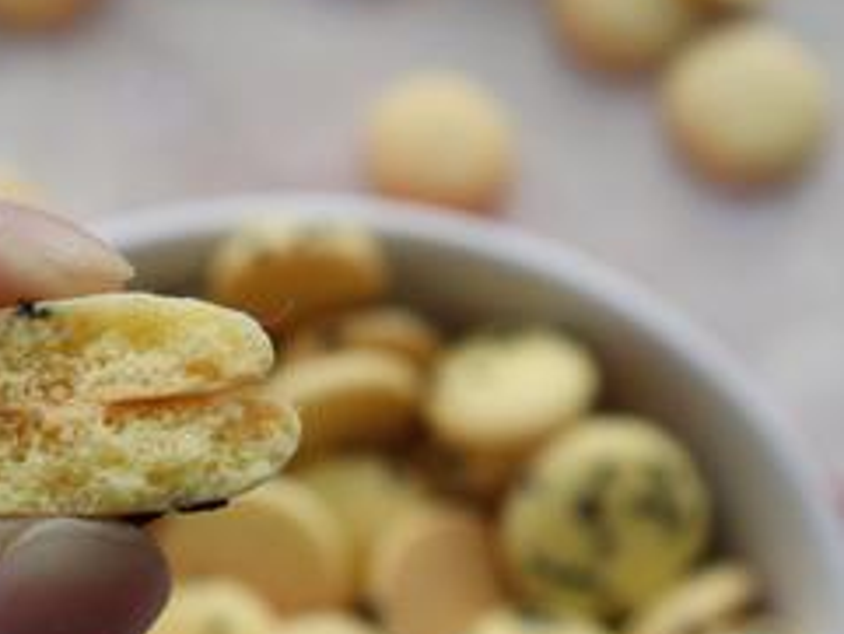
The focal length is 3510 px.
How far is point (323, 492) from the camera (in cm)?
44.5
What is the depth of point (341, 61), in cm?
49.2
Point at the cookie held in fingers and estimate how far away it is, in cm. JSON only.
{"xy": [92, 408], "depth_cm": 30.8}
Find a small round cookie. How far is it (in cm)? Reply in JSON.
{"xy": [604, 520], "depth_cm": 43.0}
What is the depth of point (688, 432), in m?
0.44
